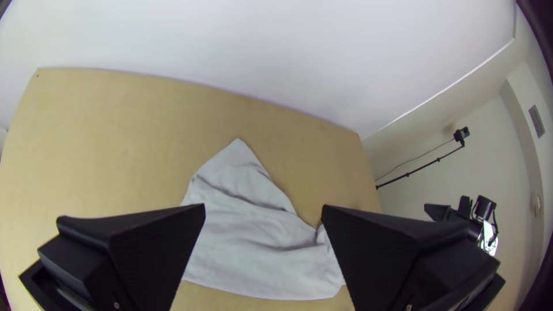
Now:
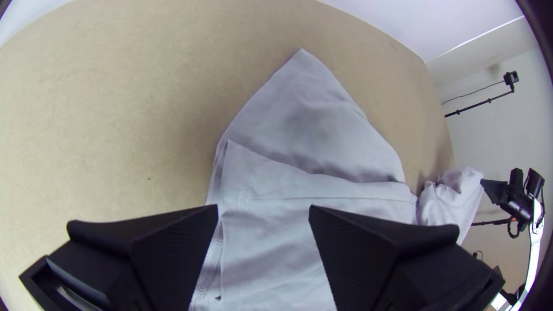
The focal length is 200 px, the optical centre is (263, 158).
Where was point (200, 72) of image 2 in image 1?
[189, 146]
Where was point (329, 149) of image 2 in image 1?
[242, 188]
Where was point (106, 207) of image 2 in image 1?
[141, 191]
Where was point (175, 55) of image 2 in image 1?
[179, 135]
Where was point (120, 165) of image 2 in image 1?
[151, 176]
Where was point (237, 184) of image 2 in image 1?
[197, 194]
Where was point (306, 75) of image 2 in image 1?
[238, 152]
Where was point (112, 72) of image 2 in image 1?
[150, 135]
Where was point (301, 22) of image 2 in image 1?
[244, 120]
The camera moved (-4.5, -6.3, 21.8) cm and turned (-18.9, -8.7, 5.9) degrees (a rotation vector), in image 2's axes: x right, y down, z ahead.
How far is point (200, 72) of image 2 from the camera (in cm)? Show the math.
In image 1: (189, 146)
Lens distortion: too large to triangulate
Depth ≈ 15.6 cm
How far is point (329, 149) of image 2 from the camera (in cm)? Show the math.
In image 1: (242, 188)
Lens distortion: small
Corrected for the turn = (242, 188) rotated by (18.9, 8.7, -5.9) degrees = (272, 122)
Parallax in x = 272 − 329 = -57 px
Pixels from centre = 272 − 263 = 9 px
Depth = (focal length × move right − pixels from centre × move ahead) / parallax = (200 × (-4.5) − 9 × 21.8) / (-57) = (-900 − 196.2) / (-57) = -1096.2 / (-57) = 19.2 cm
